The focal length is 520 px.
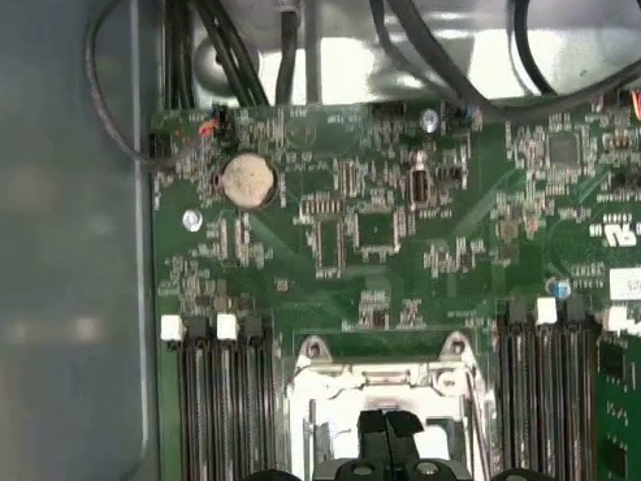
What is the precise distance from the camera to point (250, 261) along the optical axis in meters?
0.205

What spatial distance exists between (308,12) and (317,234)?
0.096 m

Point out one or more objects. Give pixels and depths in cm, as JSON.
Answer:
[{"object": "motherboard", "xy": [371, 233], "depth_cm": 20.1}, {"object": "cpu cover", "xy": [330, 377], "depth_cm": 19.6}]

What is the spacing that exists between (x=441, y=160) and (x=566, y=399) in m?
0.103

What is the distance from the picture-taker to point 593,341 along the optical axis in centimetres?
18.5

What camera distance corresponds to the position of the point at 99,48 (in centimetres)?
17.5

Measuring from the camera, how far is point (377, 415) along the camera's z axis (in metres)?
0.153

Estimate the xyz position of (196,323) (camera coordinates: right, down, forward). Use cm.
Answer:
(-4.4, 3.0, 18.9)

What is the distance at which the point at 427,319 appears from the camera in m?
0.199

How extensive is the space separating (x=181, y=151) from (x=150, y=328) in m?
0.070

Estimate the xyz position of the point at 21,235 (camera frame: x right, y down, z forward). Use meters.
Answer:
(-0.076, -0.001, 0.135)

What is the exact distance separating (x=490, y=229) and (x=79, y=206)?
144 mm

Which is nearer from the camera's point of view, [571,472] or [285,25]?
[571,472]

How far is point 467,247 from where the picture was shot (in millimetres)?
197

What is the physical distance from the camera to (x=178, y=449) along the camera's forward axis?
206 millimetres

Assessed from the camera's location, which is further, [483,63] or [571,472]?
[483,63]

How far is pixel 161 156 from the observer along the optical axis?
0.656 ft
